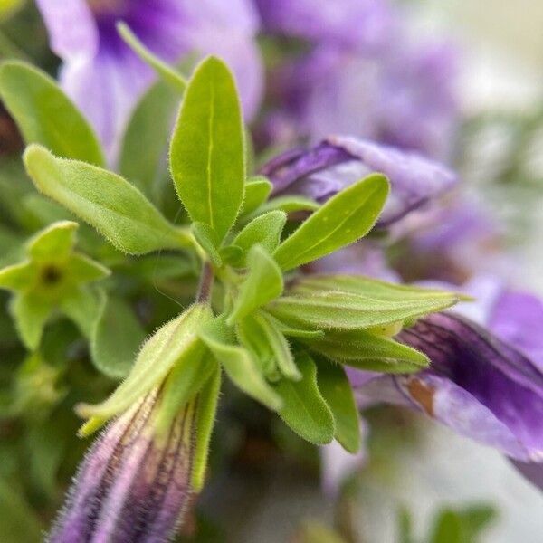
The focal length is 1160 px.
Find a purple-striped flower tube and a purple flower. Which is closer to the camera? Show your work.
Purple-striped flower tube: pixel (143, 442), depth ≈ 13.9 cm
Purple flower: pixel (357, 165), depth ≈ 16.9 cm
Depths: 13.9 < 16.9
Closer: purple-striped flower tube
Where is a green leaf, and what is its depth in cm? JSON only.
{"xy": [352, 309], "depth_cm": 14.3}
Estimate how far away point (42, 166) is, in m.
0.14
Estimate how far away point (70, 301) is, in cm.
17.8
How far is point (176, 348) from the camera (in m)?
0.14
